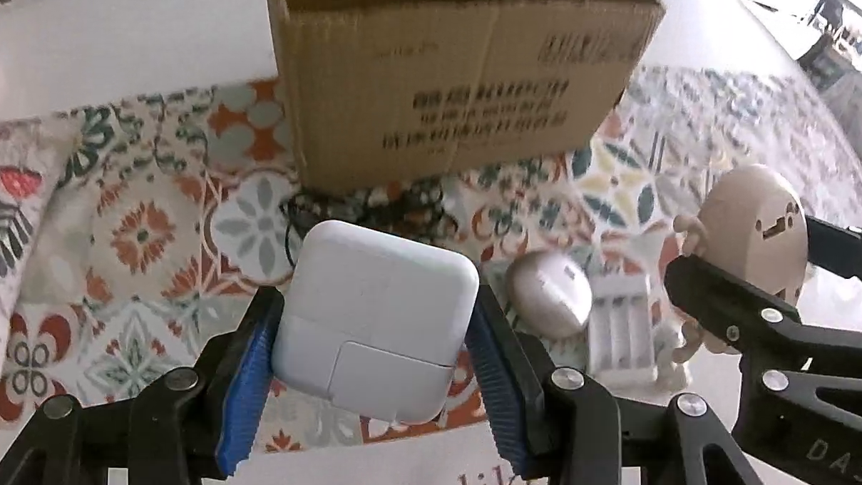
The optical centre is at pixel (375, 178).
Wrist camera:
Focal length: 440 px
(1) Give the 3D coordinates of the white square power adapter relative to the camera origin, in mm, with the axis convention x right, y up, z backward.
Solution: (1, -28, -97)
